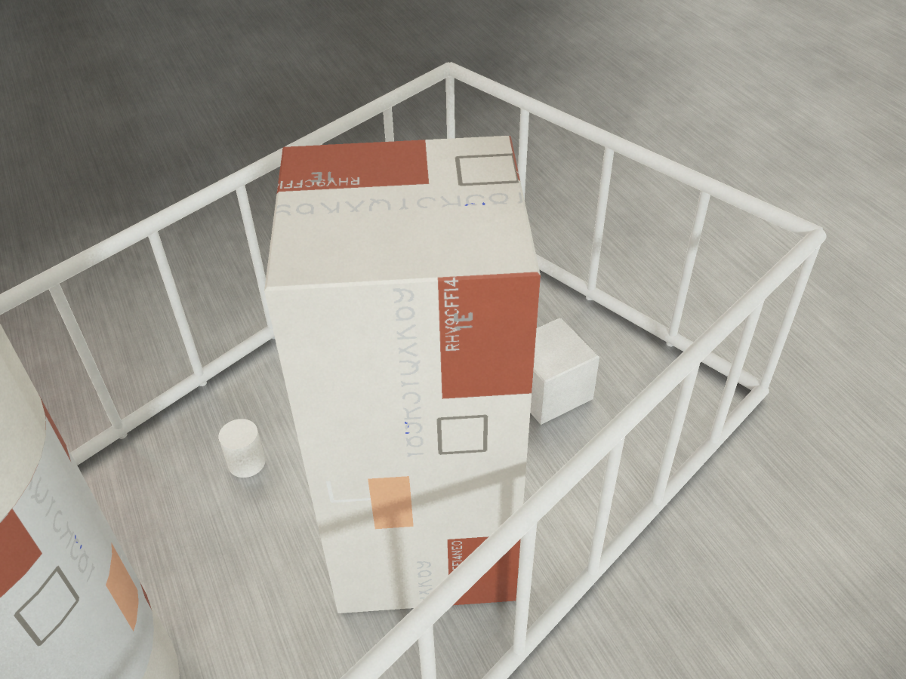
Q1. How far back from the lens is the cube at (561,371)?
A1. ~419 mm

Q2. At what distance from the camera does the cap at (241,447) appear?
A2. ~402 mm

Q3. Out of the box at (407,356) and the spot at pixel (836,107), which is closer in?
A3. the box at (407,356)

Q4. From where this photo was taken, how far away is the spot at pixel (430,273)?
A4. ~239 mm

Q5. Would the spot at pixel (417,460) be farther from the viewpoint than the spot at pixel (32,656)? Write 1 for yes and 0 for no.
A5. 1

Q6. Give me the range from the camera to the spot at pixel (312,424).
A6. ~277 mm

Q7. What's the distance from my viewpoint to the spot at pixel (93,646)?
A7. ~273 mm

